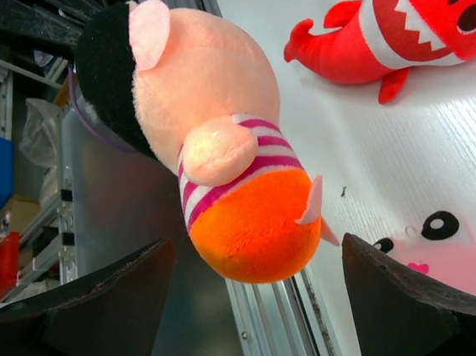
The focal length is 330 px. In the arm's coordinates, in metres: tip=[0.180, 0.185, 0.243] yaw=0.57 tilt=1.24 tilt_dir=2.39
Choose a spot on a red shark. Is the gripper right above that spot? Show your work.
Red shark: at (423, 29)
Spot straight below the gripper: (257, 243)
Gap right in the picture ~ 0.065 m
Gap up in the picture ~ 0.190 m
Picture right, in the arm's axes = (cos(yaw), sin(yaw)) = (cos(0.57), sin(0.57)) = (0.842, 0.540)
Picture up, in the arm's axes = (-sin(yaw), cos(yaw)) = (-0.540, 0.842)
Move = gap right * picture right + gap up * picture up = 0.065 * (0.842, 0.540) + 0.190 * (-0.540, 0.842) = (-0.048, 0.195) m
New position = tip + move = (0.180, 0.185) + (-0.048, 0.195) = (0.132, 0.380) m
Length of the move = sqrt((-0.048)**2 + 0.195**2) = 0.201 m
Lined up (within 0.02 m)? 0.201 >= 0.02, so no
